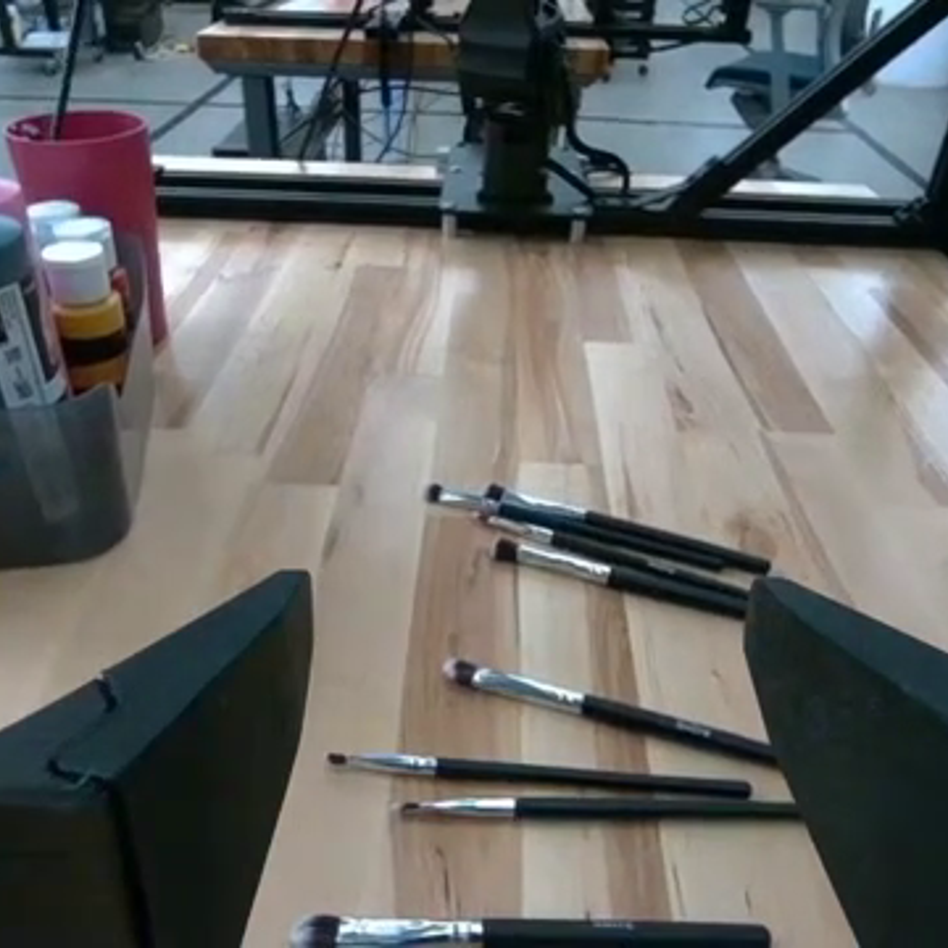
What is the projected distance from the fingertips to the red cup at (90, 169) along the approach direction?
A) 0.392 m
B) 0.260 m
A
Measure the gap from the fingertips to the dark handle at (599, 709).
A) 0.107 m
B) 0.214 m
B
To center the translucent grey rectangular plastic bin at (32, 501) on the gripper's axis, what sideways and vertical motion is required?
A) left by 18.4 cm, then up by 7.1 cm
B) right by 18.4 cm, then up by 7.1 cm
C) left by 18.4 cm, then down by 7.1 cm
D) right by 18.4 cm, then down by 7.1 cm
C
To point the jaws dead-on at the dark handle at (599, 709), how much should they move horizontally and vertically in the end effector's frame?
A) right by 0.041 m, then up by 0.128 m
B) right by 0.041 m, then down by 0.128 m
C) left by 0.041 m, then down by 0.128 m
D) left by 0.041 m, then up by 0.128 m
B
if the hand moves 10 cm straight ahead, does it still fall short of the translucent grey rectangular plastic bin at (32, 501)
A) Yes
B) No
A
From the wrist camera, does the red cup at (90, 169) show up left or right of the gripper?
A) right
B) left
B
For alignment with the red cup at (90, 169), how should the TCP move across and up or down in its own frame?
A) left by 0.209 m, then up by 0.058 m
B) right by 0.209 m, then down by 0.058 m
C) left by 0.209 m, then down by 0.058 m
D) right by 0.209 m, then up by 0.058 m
A
